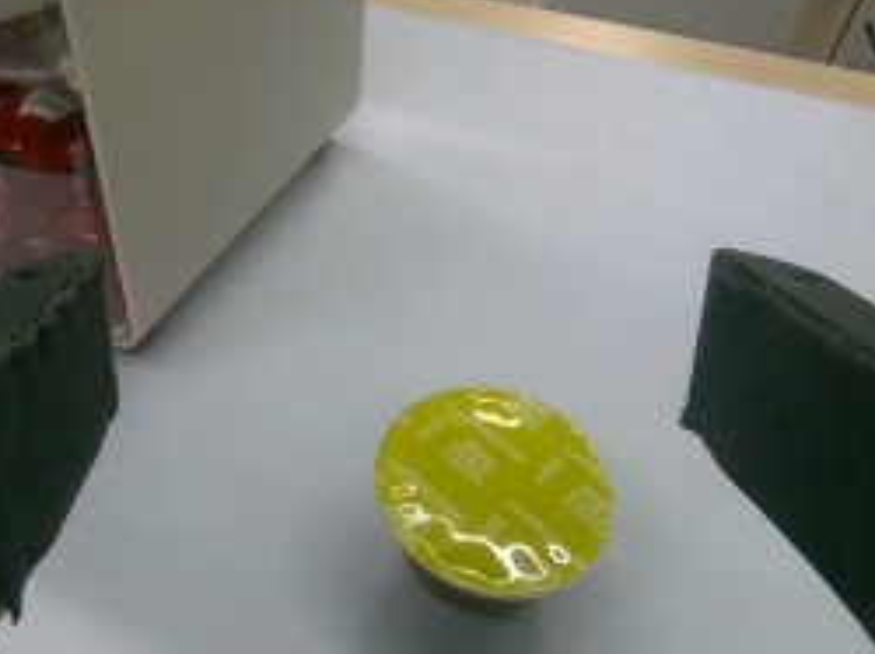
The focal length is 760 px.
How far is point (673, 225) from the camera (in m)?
0.30
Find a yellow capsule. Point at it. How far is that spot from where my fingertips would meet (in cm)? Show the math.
Where the fingertips would meet: at (391, 278), depth ≈ 11.2 cm
Yellow capsule: at (498, 498), depth ≈ 16.7 cm
Forward = object depth - fingertip depth = 16.7 - 11.2 = 5.5 cm
Right of the fingertips ≈ 2.8 cm
Down from the fingertips ≈ 5.2 cm
Total distance = √(forward² + right² + down²) = √(5.5² + 2.8² + 5.2²) = 8.1 cm
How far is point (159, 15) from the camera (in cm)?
18.2
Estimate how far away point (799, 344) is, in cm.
7.7
